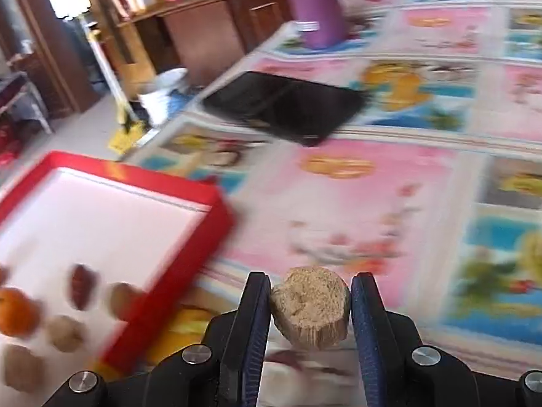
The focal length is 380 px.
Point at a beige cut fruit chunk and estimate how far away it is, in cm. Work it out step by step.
Pixel: (310, 303)
Endpoints: (310, 266), (310, 349)
Apparent size = 349 - 266 = 83 px
Actual size ~ 2.8 cm
Depth = focal length * actual size / apparent size = 380 * 2.8 / 83 = 12.8 cm
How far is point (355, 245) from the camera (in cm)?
21.0
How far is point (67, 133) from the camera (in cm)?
292.2
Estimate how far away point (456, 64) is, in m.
0.34
